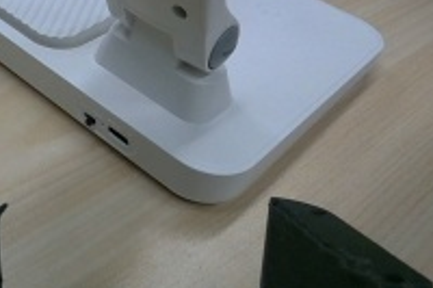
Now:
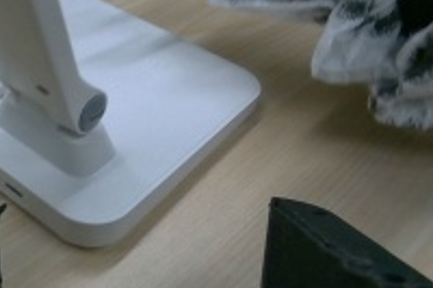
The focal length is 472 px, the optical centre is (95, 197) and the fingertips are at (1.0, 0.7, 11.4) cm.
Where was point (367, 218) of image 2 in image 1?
out of view
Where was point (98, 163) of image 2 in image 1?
[217, 109]
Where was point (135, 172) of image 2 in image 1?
[257, 121]
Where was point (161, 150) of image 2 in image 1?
[281, 101]
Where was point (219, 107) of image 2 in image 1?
[342, 59]
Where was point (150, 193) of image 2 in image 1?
[276, 146]
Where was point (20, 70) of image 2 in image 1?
out of view
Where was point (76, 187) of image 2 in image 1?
[193, 134]
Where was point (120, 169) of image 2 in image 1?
[240, 118]
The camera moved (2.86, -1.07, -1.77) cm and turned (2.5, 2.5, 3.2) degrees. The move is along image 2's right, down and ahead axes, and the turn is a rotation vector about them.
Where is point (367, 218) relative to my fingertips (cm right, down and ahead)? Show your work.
In image 1: out of view, so can't triangulate
Depth by eye: about 18.1 cm
Right of the camera: about 10.6 cm
Down from the camera: about 0.8 cm
From the fingertips = (right, down, depth) - fingertips = (10.6, 0.8, 18.1) - (1.0, 0.7, 11.4) = (9.6, 0.1, 6.7) cm
Between the fingers? no
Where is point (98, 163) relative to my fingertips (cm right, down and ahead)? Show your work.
In image 1: (217, 109)
Lens distortion: small
Without the rotation = (217, 109) rotated by (-2.5, -2.5, -3.2) degrees = (190, 125)
Parallax in x = 190 - 98 = 92 px
Pixels from centre = 190 - 95 = 95 px
Depth = (focal length * move right - pixels from centre * move ahead) / parallax = (472 * 2.86 - 95 * (-1.77)) / 92 = (1349.92 - (-168.15)) / 92 = 1518.07 / 92 = 16.5 cm
Right of the camera = (x - centre x) * depth / focal length = (98 - 95) * 16.5 / 472 = 0.1 cm
Down from the camera = (y - centre y) * depth / focal length = (163 - 197) * 16.5 / 472 = -1.2 cm
From the fingertips = (right, down, depth) - fingertips = (0.1, -1.2, 16.5) - (1.0, 0.7, 11.4) = (-0.9, -1.9, 5.1) cm
Between the fingers? no
